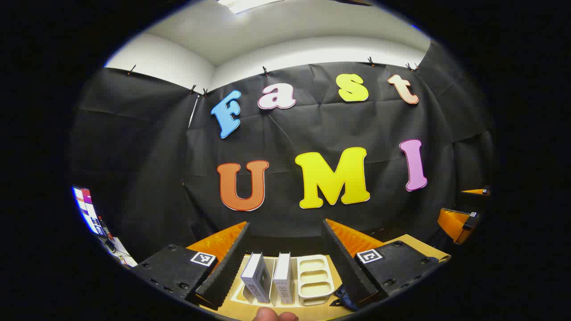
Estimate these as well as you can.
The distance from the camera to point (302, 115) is 644 millimetres.
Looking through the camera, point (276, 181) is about 632 millimetres away.
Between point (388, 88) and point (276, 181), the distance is 868 millimetres.
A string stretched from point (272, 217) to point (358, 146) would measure 551 millimetres.
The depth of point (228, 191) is 657 millimetres.
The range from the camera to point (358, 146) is 590 millimetres.
